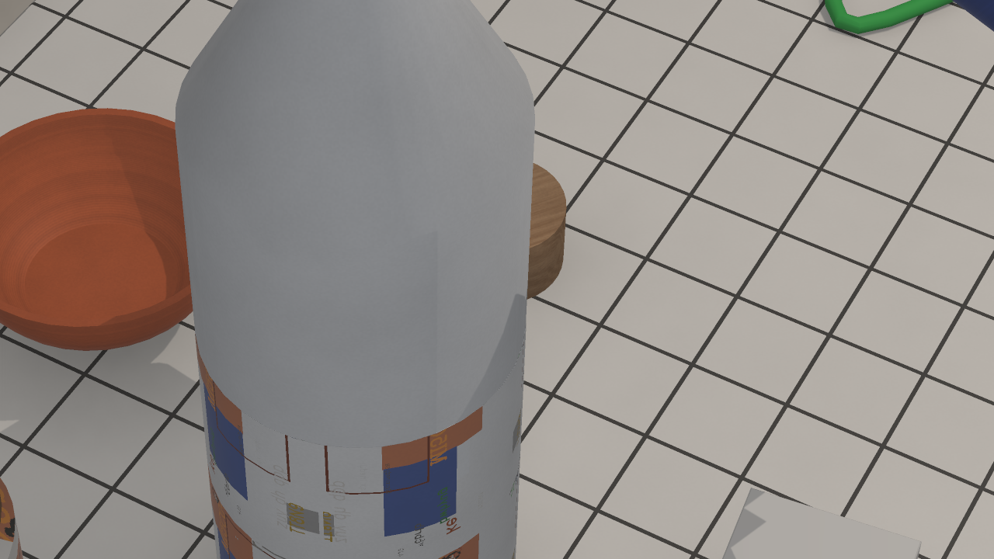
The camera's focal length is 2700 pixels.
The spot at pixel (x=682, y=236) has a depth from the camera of 95.0 cm.
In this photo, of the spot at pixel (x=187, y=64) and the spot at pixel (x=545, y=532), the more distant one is the spot at pixel (x=187, y=64).
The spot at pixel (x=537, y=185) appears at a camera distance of 92.8 cm.
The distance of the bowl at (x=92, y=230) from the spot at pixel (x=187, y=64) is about 9.1 cm.
